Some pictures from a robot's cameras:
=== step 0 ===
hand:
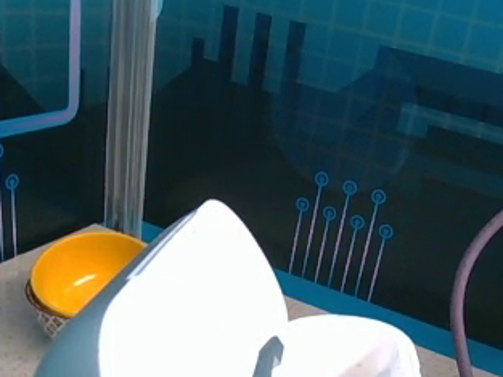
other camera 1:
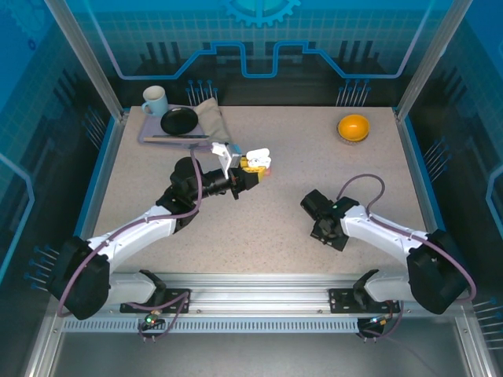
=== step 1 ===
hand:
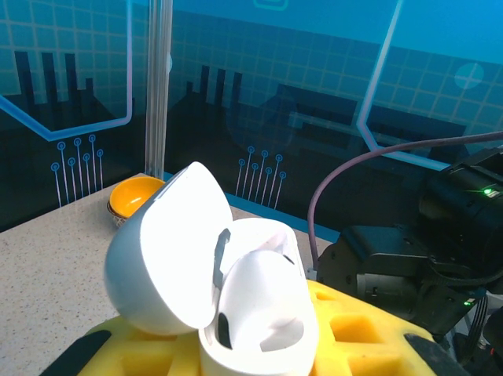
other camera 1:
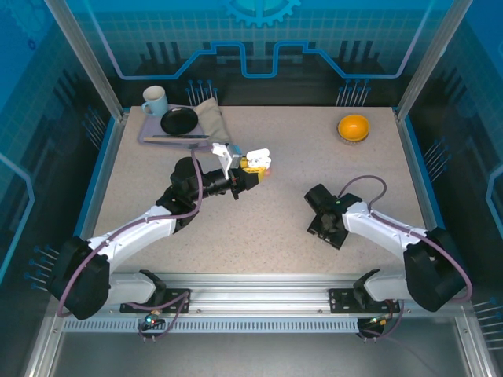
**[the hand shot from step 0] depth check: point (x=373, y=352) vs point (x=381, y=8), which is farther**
point (x=381, y=8)

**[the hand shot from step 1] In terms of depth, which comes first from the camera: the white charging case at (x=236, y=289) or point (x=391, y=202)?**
white charging case at (x=236, y=289)

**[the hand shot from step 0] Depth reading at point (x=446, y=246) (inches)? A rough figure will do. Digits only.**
27

